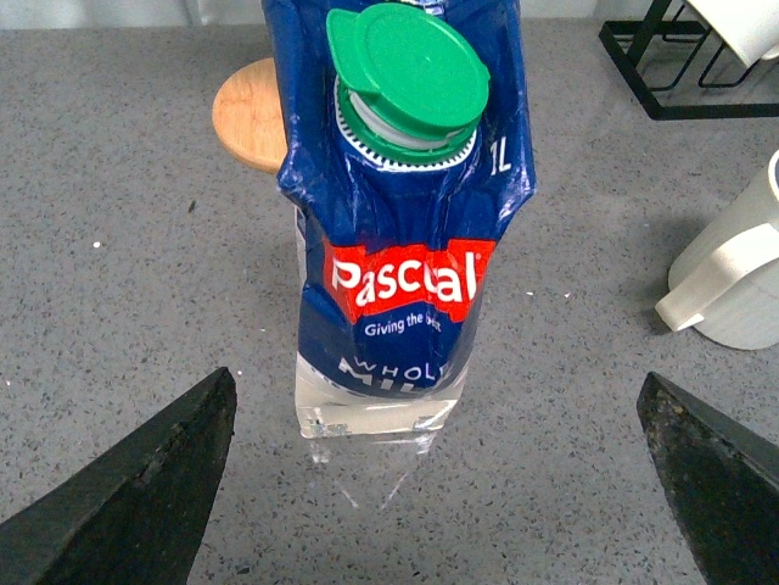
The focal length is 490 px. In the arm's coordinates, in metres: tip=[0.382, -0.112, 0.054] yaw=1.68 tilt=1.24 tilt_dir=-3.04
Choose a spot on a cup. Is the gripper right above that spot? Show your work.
Cup: pixel (723, 279)
Where the gripper would land: (394, 563)
Error right in the image ≈ 0.158 m
Error up in the image ≈ 0.109 m
Image right, in the arm's axes = (cos(yaw), sin(yaw)) = (cos(1.68), sin(1.68)) = (-0.109, 0.994)
Image up, in the arm's axes = (-sin(yaw), cos(yaw)) = (-0.994, -0.109)
Move = error right × image right + error up × image up = 0.158 × (-0.109, 0.994) + 0.109 × (-0.994, -0.109) = (-0.126, 0.145) m
New position = tip + move = (0.382, -0.112) + (-0.126, 0.145) = (0.256, 0.033) m
Length of the move = √((-0.126)² + 0.145²) = 0.192 m
Lined up (within 0.02 m)? 0.192 ≥ 0.02, so no
